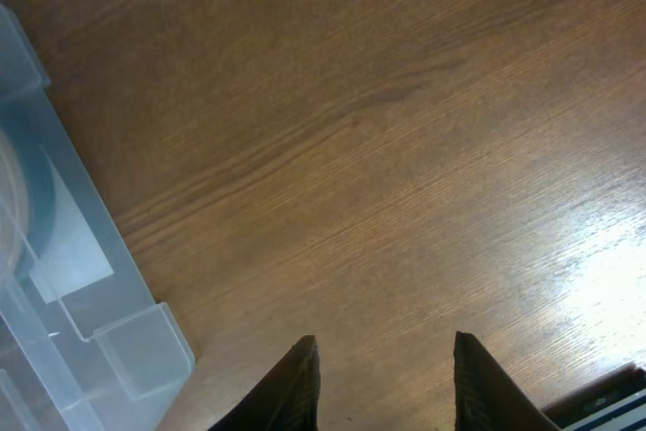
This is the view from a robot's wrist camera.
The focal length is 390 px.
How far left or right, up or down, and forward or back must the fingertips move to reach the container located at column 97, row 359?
left 25.8cm, down 19.7cm, forward 19.2cm
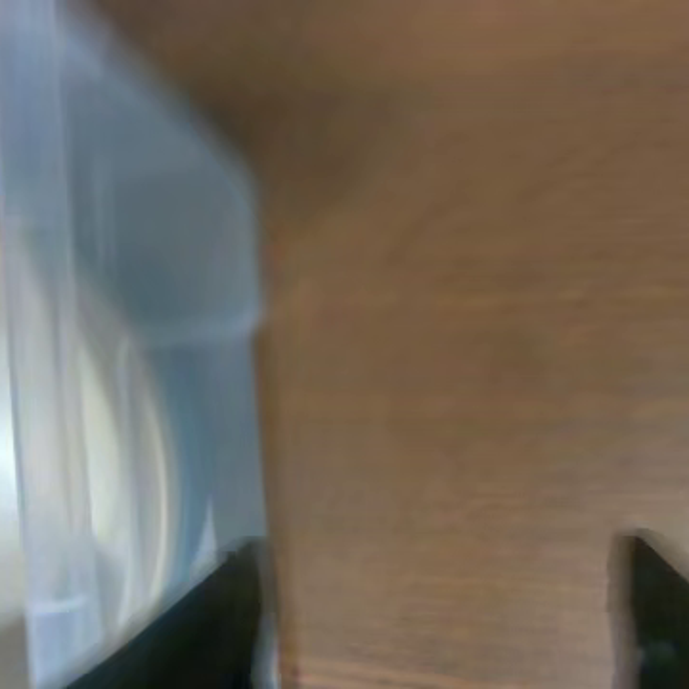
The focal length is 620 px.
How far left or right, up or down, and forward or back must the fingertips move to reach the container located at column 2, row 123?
left 8.4cm, up 6.0cm, forward 5.5cm
